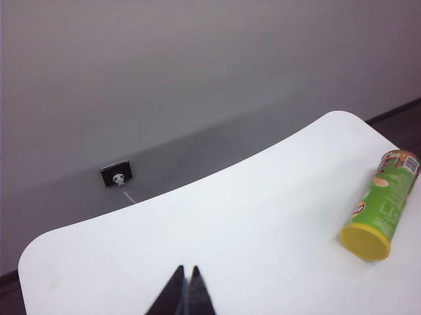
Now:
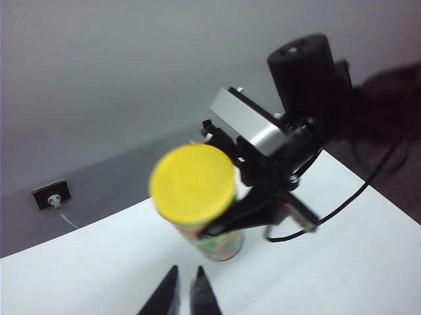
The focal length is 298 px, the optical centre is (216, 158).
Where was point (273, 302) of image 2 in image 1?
[321, 284]
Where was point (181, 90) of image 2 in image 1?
[236, 76]
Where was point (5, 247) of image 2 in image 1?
[76, 219]
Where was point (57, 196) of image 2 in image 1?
[121, 175]
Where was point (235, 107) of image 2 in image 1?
moved
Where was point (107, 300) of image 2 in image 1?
[163, 266]
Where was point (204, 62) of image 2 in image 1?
[259, 47]
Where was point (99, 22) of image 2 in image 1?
[160, 12]
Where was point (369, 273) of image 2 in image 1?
out of view
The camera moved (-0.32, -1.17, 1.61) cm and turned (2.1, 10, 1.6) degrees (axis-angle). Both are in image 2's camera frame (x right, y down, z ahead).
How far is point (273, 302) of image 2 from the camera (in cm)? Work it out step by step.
Same point in image 1: (321, 284)
Lens distortion: small
With the camera's turn undone = (321, 284) rotated by (-2.1, -10, -1.6) degrees = (270, 289)
Parallax in y = 289 - 302 = -13 px
Pixels from centre = 289 - 158 = 131 px
Depth = (focal length × move down - pixels from centre × move ahead) / parallax = (298 × (-1.17) - 131 × 1.61) / (-13) = (-348.66 - 210.91) / (-13) = -559.57 / (-13) = 43.0 cm
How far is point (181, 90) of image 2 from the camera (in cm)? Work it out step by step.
Same point in image 1: (236, 76)
Lens distortion: small
With the camera's turn undone = (236, 76) rotated by (-2.1, -10, -1.6) degrees = (182, 88)
Parallax in y = 88 - 90 = -2 px, too small to triangulate
Depth ≈ 90.0 cm
